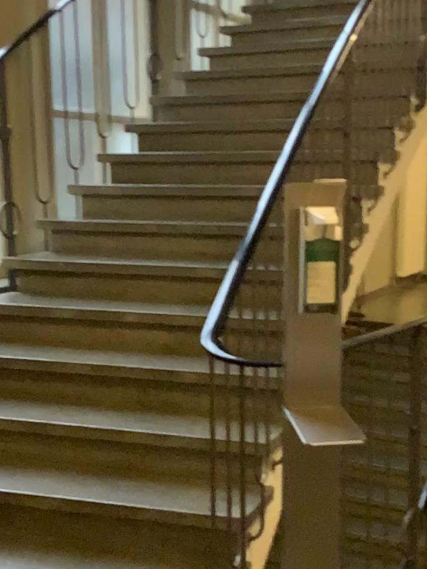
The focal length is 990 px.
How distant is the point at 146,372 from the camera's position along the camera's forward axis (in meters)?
3.86

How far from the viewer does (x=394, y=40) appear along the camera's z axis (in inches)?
187

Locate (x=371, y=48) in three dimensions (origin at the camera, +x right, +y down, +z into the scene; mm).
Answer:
(747, -1110, 4748)

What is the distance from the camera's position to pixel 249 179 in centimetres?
479

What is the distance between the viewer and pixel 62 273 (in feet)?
15.1

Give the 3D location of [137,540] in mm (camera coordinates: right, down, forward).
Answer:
(-248, 829, 3151)

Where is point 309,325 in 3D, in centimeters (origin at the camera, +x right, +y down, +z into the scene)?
(22, 9, 222)

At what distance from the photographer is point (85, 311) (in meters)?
4.31

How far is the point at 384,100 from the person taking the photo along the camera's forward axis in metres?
4.71

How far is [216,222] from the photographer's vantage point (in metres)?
4.64

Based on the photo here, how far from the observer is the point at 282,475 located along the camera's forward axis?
7.58 feet

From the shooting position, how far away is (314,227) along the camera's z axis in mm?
2199
